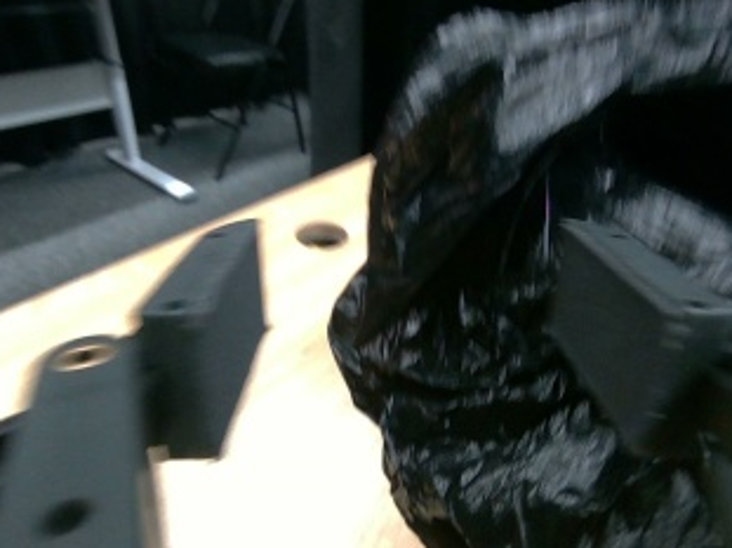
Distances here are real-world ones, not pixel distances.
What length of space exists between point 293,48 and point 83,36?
739 millimetres

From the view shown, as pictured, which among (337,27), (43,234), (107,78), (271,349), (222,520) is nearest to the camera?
(222,520)

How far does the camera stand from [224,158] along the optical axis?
2019 millimetres

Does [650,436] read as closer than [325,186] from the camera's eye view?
Yes

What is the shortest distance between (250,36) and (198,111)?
395mm

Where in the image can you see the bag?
(469, 382)

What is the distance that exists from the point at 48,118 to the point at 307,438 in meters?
1.86

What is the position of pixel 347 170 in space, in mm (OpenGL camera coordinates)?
(-22, 123, -612)

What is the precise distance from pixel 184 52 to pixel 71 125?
533 millimetres

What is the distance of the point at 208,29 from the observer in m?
2.07

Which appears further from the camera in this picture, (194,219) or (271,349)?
(194,219)

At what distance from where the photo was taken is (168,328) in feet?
0.24

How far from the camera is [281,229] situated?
1.608ft

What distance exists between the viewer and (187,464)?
281mm

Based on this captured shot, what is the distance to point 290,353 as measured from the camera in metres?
0.36

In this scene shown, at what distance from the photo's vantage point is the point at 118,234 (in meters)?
1.60

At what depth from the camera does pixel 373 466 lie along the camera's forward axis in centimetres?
28.8

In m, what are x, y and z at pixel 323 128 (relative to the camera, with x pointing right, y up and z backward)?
(-0.131, 0.455, -1.598)
